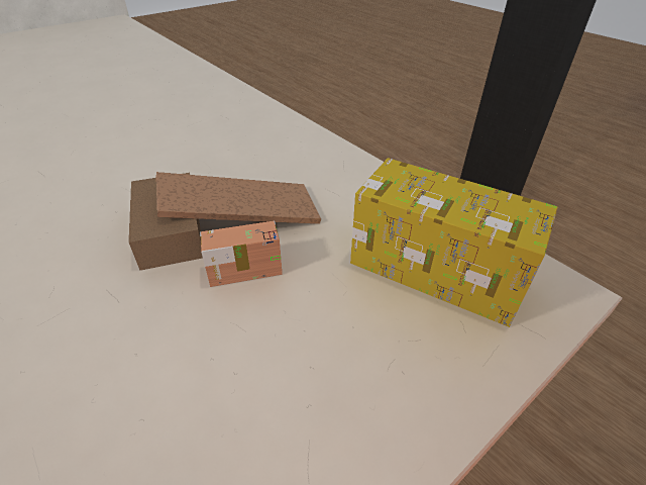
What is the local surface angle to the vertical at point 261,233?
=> 90°
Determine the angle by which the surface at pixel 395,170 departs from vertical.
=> 90°
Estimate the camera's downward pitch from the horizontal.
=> 42°
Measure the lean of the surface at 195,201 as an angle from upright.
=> 74°
